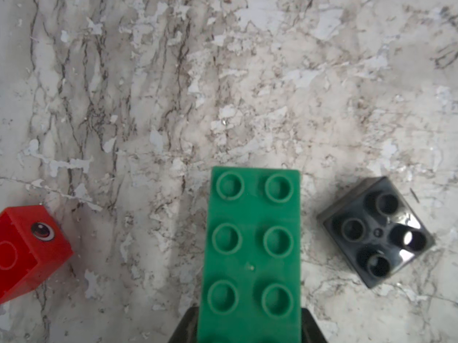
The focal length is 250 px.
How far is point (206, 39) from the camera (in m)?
0.130
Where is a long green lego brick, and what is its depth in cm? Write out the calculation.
Pixel: (250, 303)
Edge pixels: (203, 276), (299, 281)
Apparent span = sqrt((299 - 203)**2 + (281 - 276)**2) = 96 px
Real span ~ 2.9 cm
Distance from the camera = focal length * real span / apparent span = 250 * 2.9 / 96 = 7.6 cm
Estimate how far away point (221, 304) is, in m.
0.074
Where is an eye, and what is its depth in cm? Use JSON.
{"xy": [42, 231], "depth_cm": 12.4}
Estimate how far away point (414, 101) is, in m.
0.117
